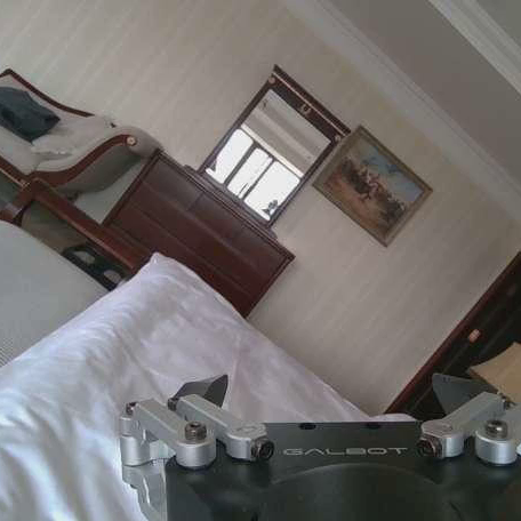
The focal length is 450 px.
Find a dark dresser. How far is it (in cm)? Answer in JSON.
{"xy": [171, 211], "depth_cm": 299.5}
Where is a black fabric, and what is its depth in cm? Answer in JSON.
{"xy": [11, 107], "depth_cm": 266.2}
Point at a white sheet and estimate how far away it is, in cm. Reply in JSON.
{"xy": [29, 454], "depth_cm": 48.2}
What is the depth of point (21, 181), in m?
2.593
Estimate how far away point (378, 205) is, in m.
3.656
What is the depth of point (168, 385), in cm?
84.4
